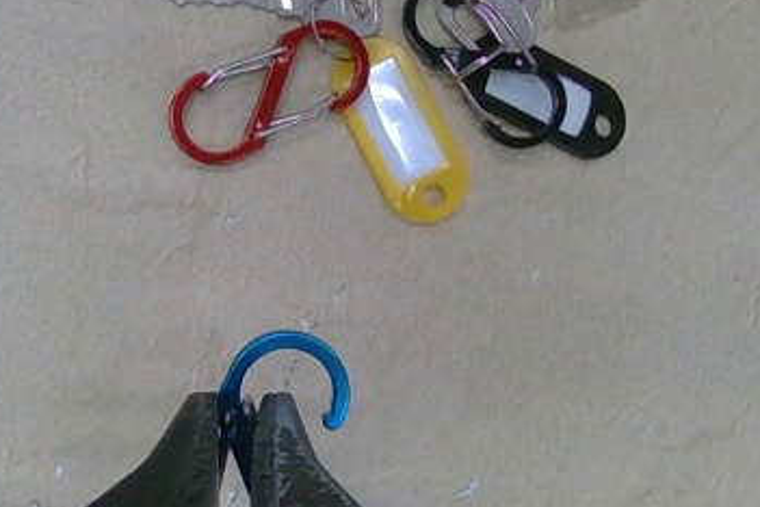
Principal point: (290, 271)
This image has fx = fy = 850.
How is the yellow tag positioned relative to the camera? Give its x, y, z in cm, where the axes are x right, y down, z forward.

(2.7, -3.7, 21.0)

